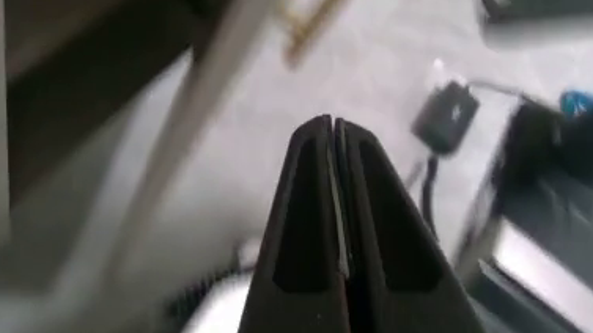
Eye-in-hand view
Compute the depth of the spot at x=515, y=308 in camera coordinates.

Looks like 442 millimetres.

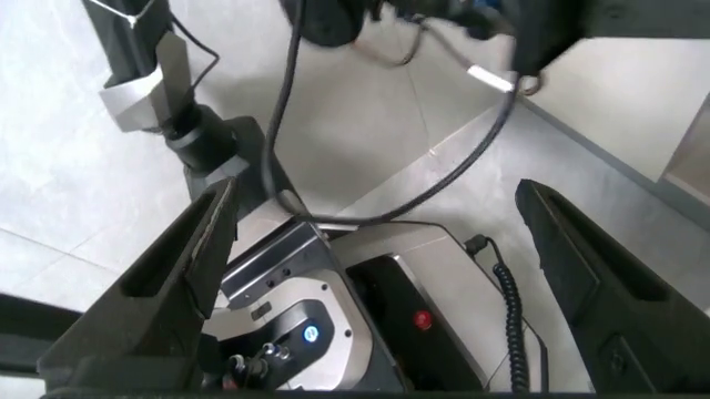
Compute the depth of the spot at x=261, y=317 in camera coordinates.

Looks like 436 millimetres.

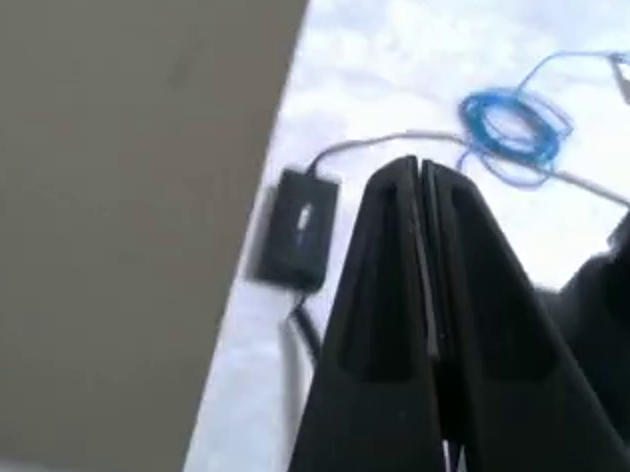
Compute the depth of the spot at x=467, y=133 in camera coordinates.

Looks like 1217 millimetres.

